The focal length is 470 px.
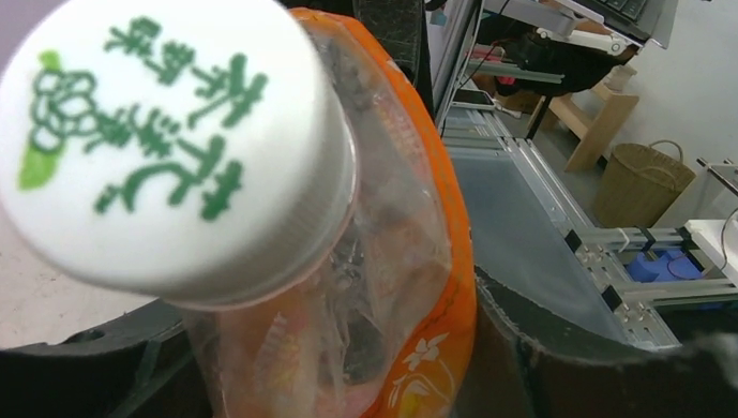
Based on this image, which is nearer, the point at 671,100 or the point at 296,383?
the point at 296,383

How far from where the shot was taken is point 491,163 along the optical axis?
37.18 inches

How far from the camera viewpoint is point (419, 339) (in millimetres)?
90

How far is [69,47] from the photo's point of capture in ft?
0.173

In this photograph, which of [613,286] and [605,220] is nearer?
[613,286]

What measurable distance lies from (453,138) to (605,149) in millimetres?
1959

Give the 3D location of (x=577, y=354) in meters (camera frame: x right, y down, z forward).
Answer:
(0.029, 0.020, 0.063)

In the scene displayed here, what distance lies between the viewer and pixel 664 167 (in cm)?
218.5

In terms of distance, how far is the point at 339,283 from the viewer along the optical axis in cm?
8.6

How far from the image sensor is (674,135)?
2.228 m

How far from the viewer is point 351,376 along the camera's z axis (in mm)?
88

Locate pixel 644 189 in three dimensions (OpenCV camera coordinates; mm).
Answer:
(1262, -91, 2090)

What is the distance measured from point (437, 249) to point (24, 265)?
61.8cm

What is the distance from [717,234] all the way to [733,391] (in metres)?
1.019

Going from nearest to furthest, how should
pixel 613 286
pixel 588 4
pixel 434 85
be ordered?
pixel 588 4
pixel 613 286
pixel 434 85

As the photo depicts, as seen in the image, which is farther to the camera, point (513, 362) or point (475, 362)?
point (475, 362)

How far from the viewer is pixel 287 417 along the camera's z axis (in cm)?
8.5

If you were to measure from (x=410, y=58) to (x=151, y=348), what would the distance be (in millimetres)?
135

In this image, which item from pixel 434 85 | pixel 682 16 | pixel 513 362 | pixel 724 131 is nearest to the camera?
pixel 513 362

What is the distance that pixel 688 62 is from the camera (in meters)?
2.170

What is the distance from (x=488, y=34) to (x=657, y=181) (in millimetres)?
1157

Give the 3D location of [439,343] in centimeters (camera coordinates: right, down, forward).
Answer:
(1.4, 2.6, 9.1)

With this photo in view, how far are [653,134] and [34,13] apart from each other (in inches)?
101.41
